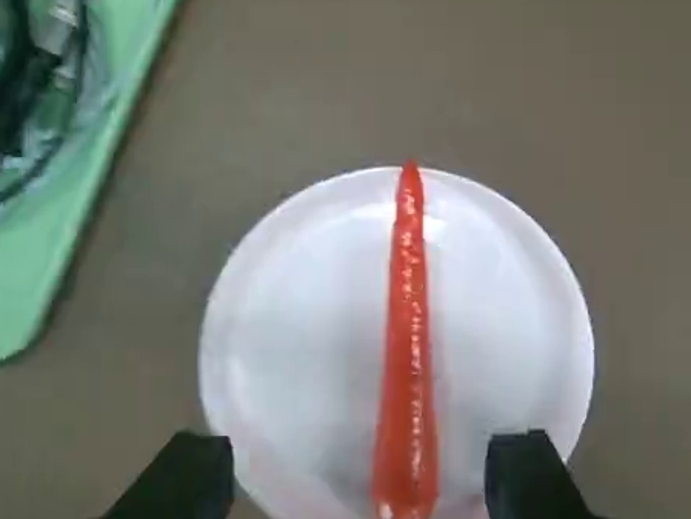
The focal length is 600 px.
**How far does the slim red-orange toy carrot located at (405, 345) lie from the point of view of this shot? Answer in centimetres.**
27.2

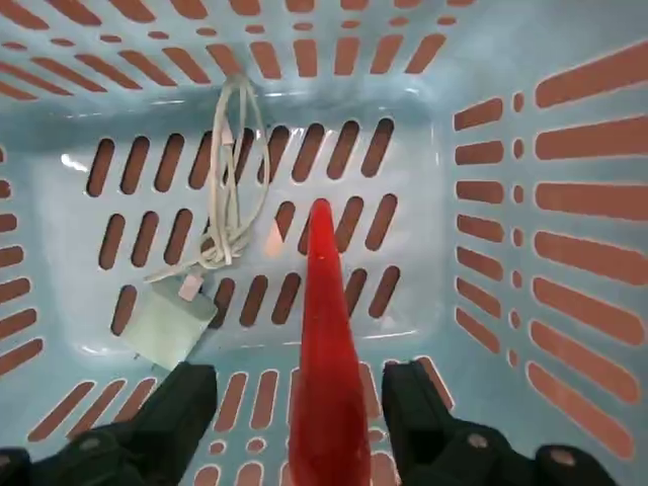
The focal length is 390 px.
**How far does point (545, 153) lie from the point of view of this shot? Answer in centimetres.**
14.9

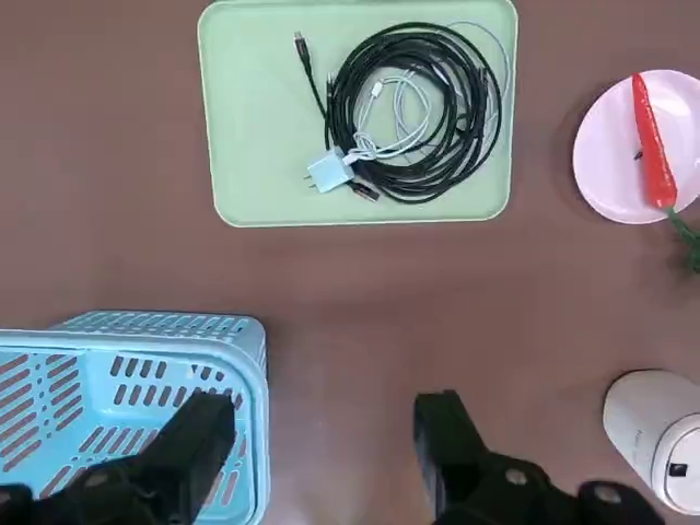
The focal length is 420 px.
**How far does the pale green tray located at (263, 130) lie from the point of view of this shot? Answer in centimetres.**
53.0

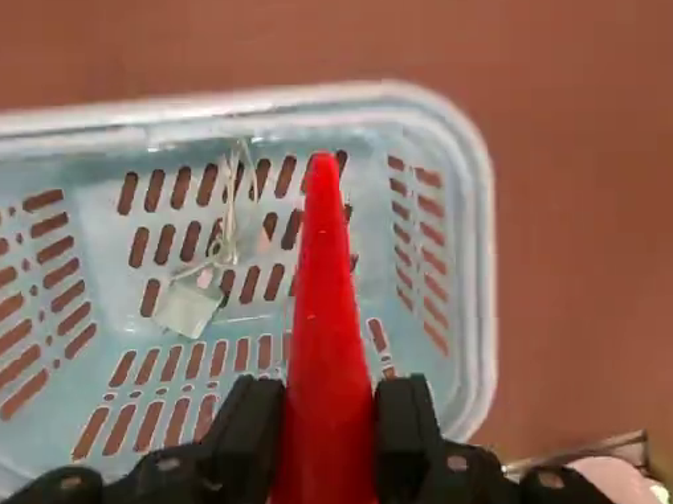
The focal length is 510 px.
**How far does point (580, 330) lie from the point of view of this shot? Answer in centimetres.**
50.9

